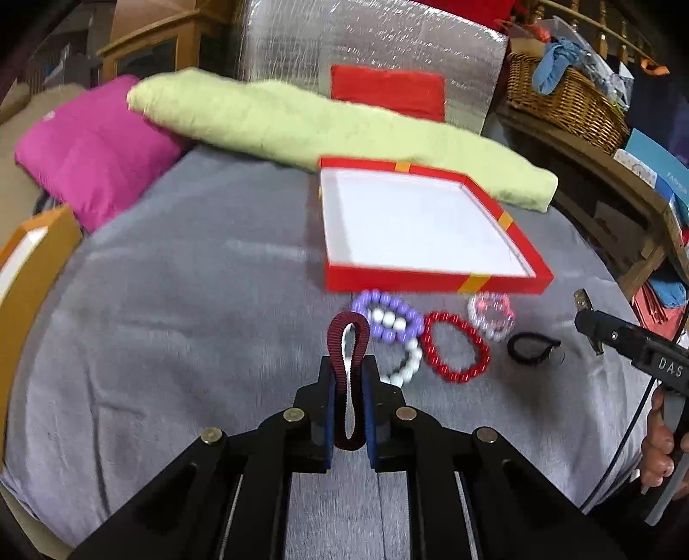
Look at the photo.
How far is the spot at (x=365, y=263) from where the picture was taken, in centimetres? The depth of the spot at (x=365, y=263) is 24.6 centimeters.
Of the two, the long green pillow at pixel (x=302, y=125) and the red cushion at pixel (x=388, y=88), which is closest to the camera? Checking the long green pillow at pixel (x=302, y=125) against the red cushion at pixel (x=388, y=88), the one with less depth is the long green pillow.
Could you estimate how far the grey cloth at pixel (x=194, y=302) is from the camera, in centimetres? In this image, the depth of the grey cloth at pixel (x=194, y=302) is roughly 19.4 centimeters.
Which is further into the scene, the spot at (x=281, y=94) or the spot at (x=262, y=148)? Checking the spot at (x=281, y=94) against the spot at (x=262, y=148), the farther from the camera turns out to be the spot at (x=281, y=94).
In this image, is the empty red box at pixel (x=431, y=280) over 10 centimeters away from the camera? (Y/N) Y
Give me the depth of the spot at (x=234, y=122). [centimetres] The distance from the camera to the spot at (x=234, y=122) is 31.9 centimeters.
From the camera, how far is the spot at (x=377, y=220), in centimetres? The camera depth at the spot at (x=377, y=220) is 30.1 centimeters.
Find the depth of the spot at (x=299, y=377). [centimetres] The spot at (x=299, y=377) appears at a camera distance of 16.6 centimeters.
